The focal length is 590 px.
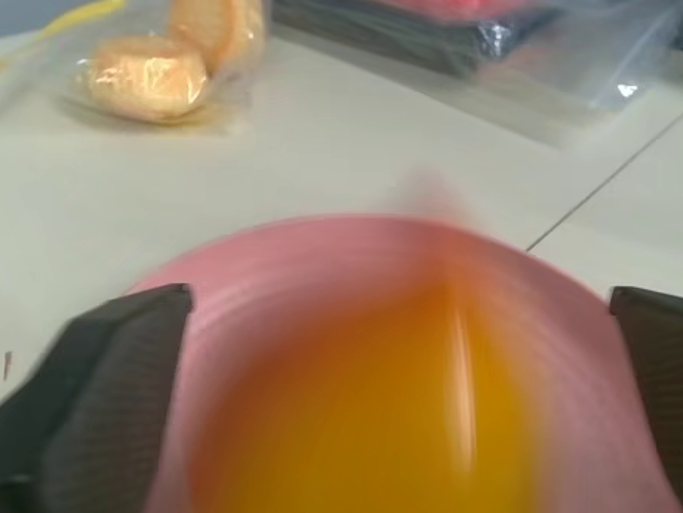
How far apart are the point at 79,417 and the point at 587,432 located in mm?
168

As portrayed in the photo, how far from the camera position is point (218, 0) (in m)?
0.352

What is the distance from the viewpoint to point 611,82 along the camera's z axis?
355 millimetres

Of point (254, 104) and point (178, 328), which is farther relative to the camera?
point (254, 104)

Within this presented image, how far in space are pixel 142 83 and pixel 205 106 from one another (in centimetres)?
5.0

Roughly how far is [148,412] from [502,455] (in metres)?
0.136

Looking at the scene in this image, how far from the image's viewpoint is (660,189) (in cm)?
32.1

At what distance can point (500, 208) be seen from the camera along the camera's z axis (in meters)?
0.297

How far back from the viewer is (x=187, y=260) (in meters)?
0.219

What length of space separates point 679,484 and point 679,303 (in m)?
0.025

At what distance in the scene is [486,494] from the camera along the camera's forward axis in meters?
0.175

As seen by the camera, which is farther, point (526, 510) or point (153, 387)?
point (526, 510)

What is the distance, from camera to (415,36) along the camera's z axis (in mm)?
395

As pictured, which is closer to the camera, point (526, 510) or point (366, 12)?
point (526, 510)

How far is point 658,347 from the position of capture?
8.5cm

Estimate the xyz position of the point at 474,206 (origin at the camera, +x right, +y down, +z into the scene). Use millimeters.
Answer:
(67, -25, 296)

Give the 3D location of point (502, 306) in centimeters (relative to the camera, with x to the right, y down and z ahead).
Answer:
(6.0, 1.9, 21.7)
